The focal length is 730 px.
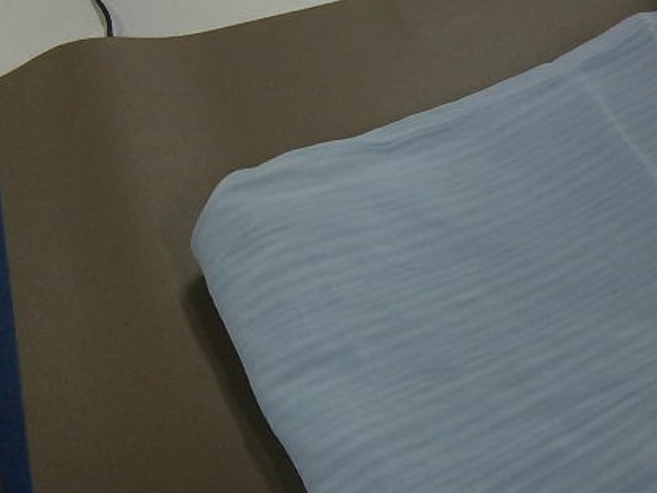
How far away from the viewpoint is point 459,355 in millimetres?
271

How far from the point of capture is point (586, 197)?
0.304 metres

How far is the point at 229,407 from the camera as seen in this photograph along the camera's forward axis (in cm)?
26.4

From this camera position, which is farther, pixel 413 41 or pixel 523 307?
pixel 413 41

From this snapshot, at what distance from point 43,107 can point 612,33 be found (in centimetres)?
26.4

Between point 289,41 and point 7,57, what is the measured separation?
245 mm

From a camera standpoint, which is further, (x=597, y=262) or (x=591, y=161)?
(x=591, y=161)

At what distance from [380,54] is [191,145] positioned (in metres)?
0.101

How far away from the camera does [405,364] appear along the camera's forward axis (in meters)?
0.270

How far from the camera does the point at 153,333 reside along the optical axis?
28.0 centimetres

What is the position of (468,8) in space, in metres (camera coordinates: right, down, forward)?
(0.071, -0.121, 0.365)

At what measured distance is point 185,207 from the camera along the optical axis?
309mm

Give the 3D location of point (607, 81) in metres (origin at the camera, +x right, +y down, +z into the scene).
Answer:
(0.130, -0.077, 0.332)

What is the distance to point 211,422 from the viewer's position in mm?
262

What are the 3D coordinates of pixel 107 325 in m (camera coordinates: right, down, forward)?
(-0.082, 0.030, 0.283)

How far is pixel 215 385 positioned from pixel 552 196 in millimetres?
158

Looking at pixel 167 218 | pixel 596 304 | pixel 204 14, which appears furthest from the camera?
pixel 204 14

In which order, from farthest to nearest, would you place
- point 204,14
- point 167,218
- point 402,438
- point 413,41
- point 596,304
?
1. point 204,14
2. point 413,41
3. point 167,218
4. point 596,304
5. point 402,438

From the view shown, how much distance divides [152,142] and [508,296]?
0.167 m

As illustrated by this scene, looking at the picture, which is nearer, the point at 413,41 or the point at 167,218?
the point at 167,218

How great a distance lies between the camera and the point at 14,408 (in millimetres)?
267

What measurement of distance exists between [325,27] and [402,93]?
0.056 meters

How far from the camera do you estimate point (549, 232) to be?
0.296 meters
